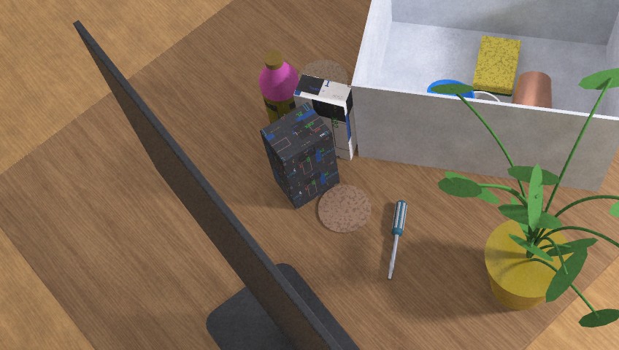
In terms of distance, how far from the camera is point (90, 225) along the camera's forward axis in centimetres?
141.8

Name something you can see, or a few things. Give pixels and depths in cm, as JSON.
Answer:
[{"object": "coaster", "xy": [344, 208], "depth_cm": 137.7}, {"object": "bottle", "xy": [277, 85], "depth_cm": 133.1}]

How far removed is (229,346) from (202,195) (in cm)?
46.5

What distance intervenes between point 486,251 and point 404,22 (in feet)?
1.75

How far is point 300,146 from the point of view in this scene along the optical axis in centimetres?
125.0

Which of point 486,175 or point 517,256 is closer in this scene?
point 517,256

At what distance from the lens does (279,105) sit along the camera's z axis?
1369 mm

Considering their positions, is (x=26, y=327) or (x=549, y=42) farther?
(x=26, y=327)

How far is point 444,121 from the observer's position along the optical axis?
126.2cm

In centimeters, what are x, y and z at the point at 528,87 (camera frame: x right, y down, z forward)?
(36.5, -14.7, 136.8)

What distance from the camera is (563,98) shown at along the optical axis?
1.43 metres

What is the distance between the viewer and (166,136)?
34.33 inches

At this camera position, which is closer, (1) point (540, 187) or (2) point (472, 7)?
(1) point (540, 187)

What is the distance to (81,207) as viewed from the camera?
4.714 feet

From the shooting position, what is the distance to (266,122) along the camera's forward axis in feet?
4.85

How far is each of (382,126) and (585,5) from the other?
0.42 meters

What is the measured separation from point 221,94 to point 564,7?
0.62m

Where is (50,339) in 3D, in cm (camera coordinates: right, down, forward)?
(-62.4, 39.7, 198.0)
